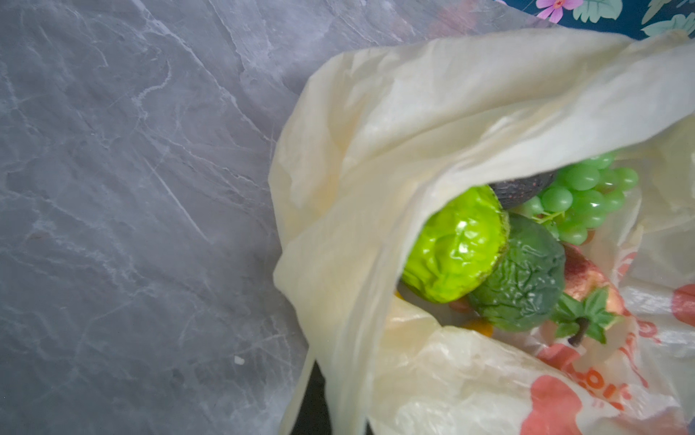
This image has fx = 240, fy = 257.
Point x=76, y=142 sits 5.9 in from the camera.
Point x=113, y=364 sits 4.8 in from the camera.
Point x=196, y=253 sits 5.8 in from the camera.
Point x=237, y=15 sits 8.2 in from the camera.
Point x=96, y=94 sits 6.3 in from the camera.
